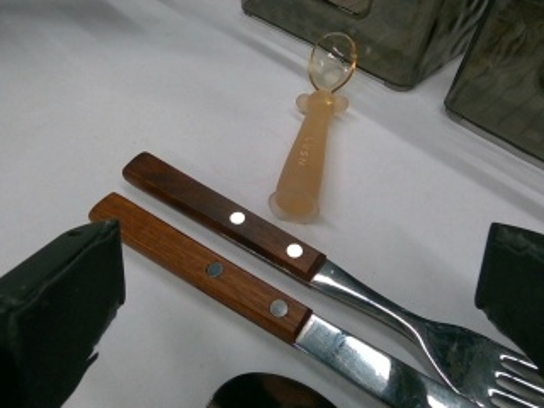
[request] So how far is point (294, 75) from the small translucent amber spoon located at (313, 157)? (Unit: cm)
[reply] about 8.2 cm
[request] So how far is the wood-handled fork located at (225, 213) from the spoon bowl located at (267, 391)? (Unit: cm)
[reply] about 6.9 cm
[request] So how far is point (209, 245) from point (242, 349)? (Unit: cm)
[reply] about 4.3 cm
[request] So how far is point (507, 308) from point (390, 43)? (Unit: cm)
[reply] about 16.1 cm
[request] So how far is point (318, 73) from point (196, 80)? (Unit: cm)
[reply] about 7.4 cm
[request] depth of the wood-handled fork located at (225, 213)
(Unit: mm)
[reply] about 148 mm
